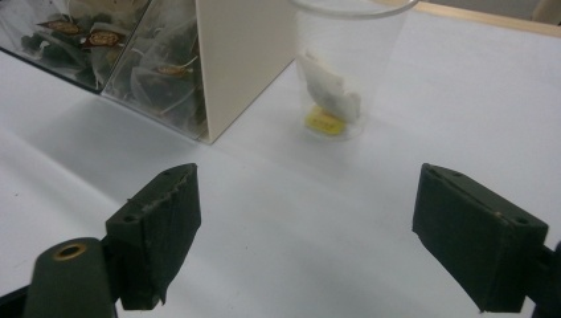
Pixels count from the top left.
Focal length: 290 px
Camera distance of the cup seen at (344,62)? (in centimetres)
Roughly 15.0 centimetres.
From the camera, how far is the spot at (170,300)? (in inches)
Estimated at 5.9 inches.
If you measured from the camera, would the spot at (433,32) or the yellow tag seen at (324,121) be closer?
I'd say the yellow tag seen at (324,121).
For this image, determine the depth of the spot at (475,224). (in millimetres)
Around 71 millimetres.
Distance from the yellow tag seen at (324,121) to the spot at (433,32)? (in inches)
It comes to 7.4 inches.
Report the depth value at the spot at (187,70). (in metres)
I'd say 0.174 metres.
